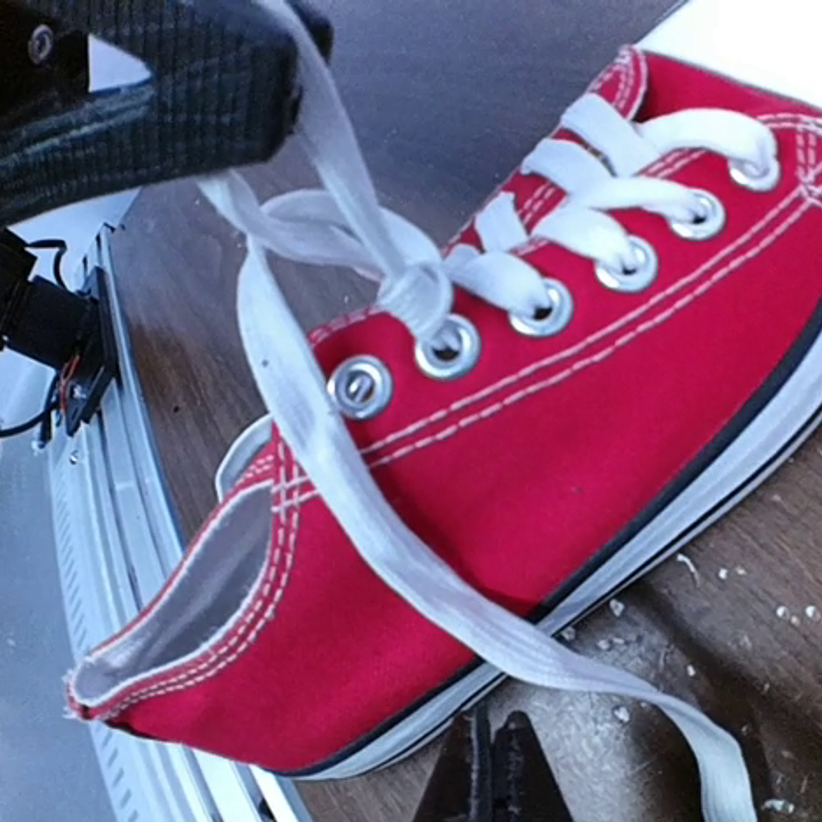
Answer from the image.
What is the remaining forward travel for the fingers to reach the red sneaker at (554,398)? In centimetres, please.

approximately 2.3 centimetres

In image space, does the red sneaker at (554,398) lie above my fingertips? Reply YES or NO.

YES

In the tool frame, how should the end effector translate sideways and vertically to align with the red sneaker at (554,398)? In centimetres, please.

right: 0.9 centimetres, up: 5.3 centimetres

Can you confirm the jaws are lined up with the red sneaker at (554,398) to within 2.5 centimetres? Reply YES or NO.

NO

